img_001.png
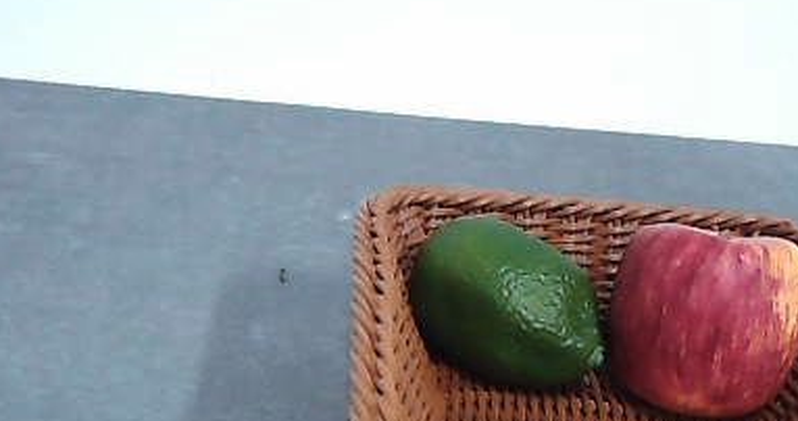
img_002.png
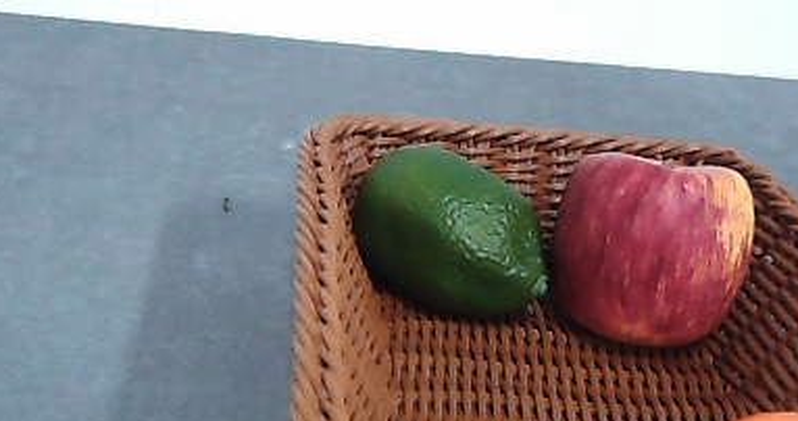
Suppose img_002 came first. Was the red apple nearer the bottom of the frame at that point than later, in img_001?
no

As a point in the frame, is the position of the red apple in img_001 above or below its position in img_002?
below

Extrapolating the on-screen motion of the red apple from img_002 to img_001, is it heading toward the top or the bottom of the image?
the bottom

